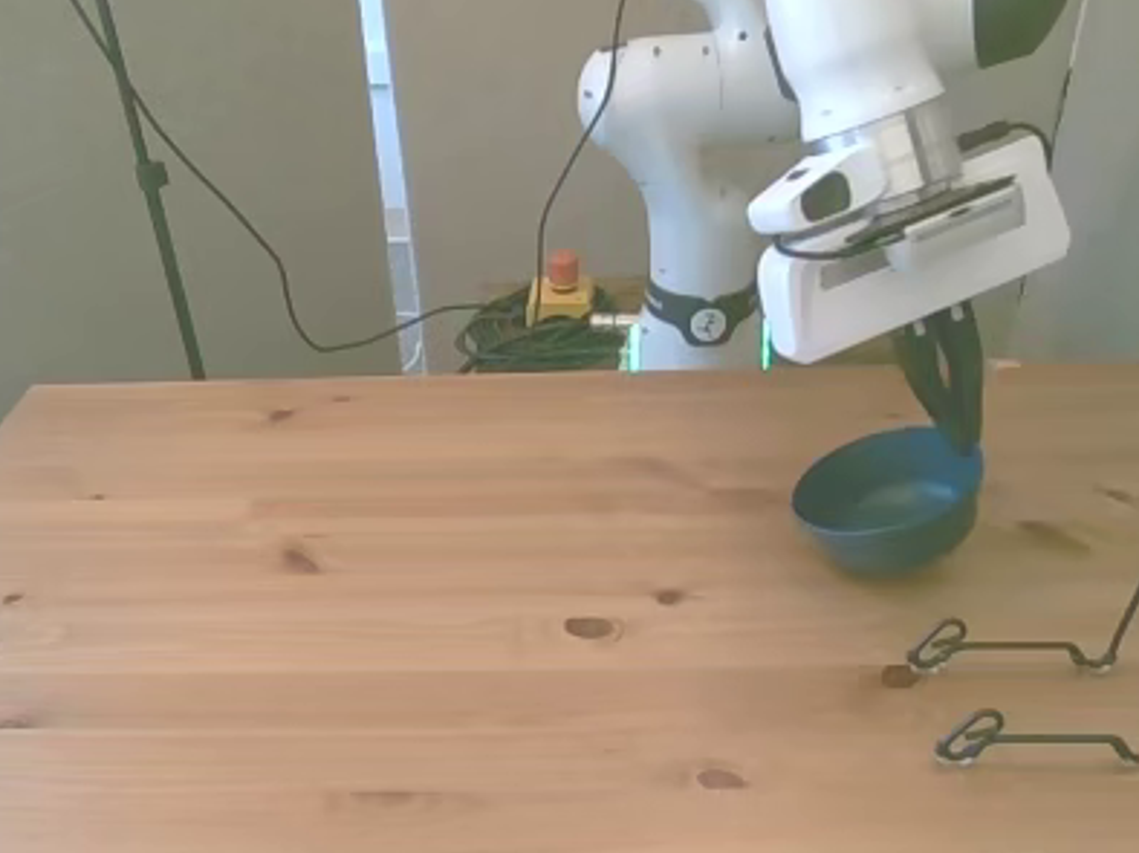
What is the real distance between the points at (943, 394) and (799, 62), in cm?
22.7
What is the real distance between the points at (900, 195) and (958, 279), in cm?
7.6
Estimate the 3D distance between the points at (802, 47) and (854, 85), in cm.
3.7
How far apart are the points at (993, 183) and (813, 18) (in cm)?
15.5
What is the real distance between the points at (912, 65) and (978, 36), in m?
0.084
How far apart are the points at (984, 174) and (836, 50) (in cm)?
12.8
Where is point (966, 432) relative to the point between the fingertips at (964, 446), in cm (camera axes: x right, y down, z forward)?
-0.2, -0.9, -0.9
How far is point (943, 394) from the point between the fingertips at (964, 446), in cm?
4.5
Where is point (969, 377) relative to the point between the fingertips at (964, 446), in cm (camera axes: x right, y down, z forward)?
-0.4, -4.4, -2.1
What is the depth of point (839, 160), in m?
0.671
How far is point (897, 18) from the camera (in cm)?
64.4
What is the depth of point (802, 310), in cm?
69.2
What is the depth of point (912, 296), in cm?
70.3
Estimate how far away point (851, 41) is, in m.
0.645
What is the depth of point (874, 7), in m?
0.639
